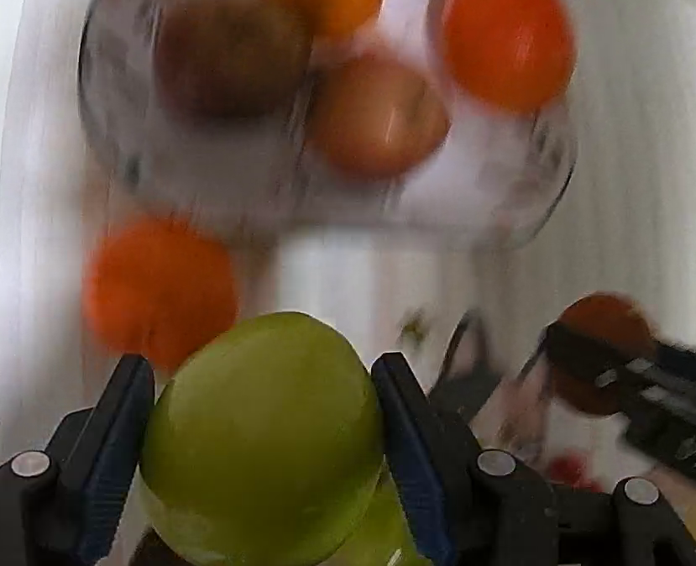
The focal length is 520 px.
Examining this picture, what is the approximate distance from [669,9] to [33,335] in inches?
24.86

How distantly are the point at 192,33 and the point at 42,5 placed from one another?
0.365ft

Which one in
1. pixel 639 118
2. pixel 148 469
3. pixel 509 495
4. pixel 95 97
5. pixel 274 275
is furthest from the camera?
pixel 639 118

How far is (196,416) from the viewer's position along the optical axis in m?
0.09

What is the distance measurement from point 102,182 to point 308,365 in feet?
0.56

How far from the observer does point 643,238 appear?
367mm

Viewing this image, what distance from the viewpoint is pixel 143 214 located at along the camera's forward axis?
22.4 cm

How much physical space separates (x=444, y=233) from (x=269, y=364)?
0.643ft

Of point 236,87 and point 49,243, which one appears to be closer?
point 236,87

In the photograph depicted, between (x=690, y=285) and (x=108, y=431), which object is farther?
(x=690, y=285)

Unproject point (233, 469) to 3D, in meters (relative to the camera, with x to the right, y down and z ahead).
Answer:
(-0.019, 0.034, 0.086)

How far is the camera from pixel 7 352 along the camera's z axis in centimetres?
19.7

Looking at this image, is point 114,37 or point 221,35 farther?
point 114,37

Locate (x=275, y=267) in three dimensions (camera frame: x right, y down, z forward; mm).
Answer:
(-35, -7, 248)

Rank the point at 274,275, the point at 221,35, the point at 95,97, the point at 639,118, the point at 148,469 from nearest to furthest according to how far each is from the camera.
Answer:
the point at 148,469
the point at 221,35
the point at 95,97
the point at 274,275
the point at 639,118

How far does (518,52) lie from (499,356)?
0.566 ft

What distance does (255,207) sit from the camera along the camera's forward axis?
0.767 feet

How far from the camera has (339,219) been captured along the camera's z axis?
25.0 cm

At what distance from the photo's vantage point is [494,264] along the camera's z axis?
0.988 ft

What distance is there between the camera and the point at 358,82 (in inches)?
7.82

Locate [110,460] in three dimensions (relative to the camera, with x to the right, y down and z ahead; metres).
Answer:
(-0.038, 0.031, 0.076)

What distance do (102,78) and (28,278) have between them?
100 mm

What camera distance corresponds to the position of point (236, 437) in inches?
3.47
